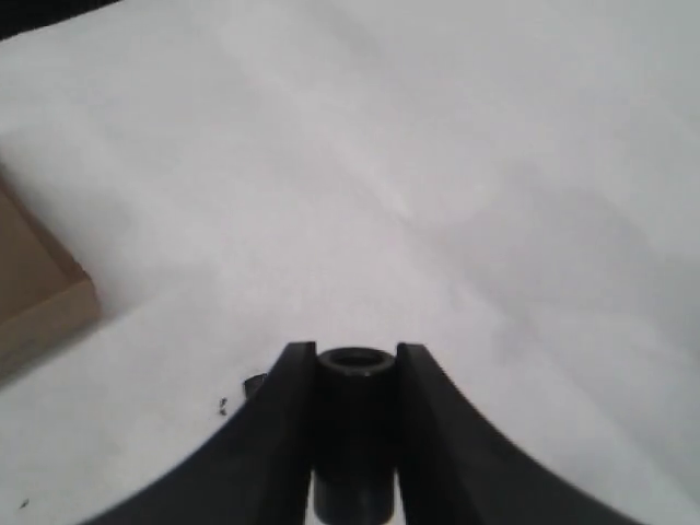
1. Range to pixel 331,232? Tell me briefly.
The camera is 419 mm from pixel 331,232.
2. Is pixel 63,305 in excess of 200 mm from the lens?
Yes.
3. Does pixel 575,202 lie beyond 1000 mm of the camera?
No.
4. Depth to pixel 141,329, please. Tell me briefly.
Around 333 mm.
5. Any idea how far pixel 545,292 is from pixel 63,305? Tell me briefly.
Roughly 341 mm in a straight line.
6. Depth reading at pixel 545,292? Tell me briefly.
Somewhere near 436 mm.
